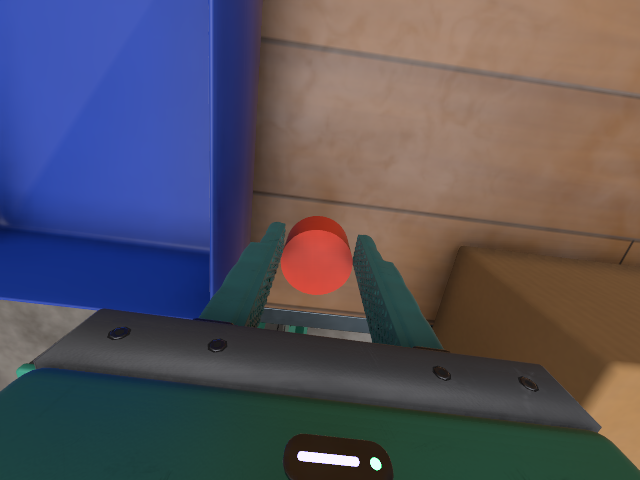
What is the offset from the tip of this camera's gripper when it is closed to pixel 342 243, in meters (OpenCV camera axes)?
(0.017, 0.000, -0.003)

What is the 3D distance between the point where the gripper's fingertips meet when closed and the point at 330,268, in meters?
0.022

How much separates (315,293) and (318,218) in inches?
2.46

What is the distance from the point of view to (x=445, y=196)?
29.6 cm

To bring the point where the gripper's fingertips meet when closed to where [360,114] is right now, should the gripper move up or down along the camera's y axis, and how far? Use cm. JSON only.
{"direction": "up", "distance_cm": 12.6}

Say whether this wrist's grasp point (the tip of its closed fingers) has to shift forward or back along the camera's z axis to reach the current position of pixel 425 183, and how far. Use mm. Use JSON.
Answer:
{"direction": "forward", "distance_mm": 82}

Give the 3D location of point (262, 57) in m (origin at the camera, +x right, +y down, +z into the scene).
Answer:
(-0.053, -0.168, 0.249)

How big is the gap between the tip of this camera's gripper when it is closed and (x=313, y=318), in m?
0.174

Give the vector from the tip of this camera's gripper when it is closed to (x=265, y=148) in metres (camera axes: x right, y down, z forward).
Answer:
(-0.056, -0.096, 0.069)

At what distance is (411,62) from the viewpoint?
0.823 ft

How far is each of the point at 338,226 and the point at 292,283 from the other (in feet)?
0.201

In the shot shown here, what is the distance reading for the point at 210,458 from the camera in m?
0.045

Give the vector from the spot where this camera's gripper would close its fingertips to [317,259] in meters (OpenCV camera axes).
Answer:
(-0.002, 0.013, 0.002)

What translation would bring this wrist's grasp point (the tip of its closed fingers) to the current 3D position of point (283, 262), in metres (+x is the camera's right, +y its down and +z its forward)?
(-0.028, 0.015, 0.003)

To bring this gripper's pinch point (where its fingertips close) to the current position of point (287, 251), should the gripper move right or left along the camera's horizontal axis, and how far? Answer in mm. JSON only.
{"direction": "left", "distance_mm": 25}

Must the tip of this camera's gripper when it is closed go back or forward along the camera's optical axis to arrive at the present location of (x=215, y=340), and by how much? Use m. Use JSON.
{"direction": "back", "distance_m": 0.139}

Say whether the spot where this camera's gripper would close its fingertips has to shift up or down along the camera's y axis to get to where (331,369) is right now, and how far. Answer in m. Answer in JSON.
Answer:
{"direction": "down", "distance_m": 0.029}

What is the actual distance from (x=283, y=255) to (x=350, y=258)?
52 millimetres

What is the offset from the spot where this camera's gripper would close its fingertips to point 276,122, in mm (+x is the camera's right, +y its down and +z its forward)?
(-43, -119, 61)

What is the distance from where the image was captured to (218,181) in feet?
0.589
